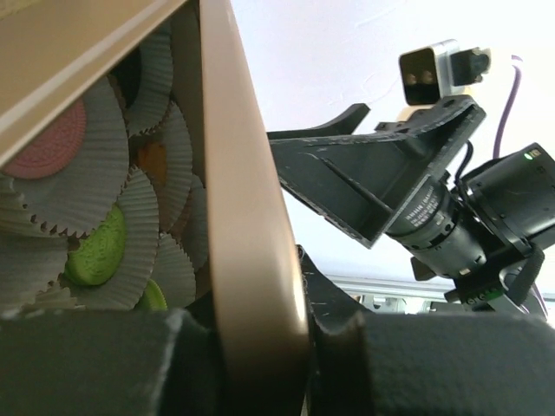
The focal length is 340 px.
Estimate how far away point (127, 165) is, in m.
0.16
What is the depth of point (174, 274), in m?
0.23
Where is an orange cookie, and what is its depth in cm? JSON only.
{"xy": [153, 161], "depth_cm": 20.9}
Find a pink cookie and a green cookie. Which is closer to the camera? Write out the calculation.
Pink cookie: at (52, 143), depth ≈ 13.4 cm
Green cookie: at (95, 251), depth ≈ 16.9 cm
Comparison: 13.4 < 16.9
Answer: pink cookie
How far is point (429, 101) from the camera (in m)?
0.26
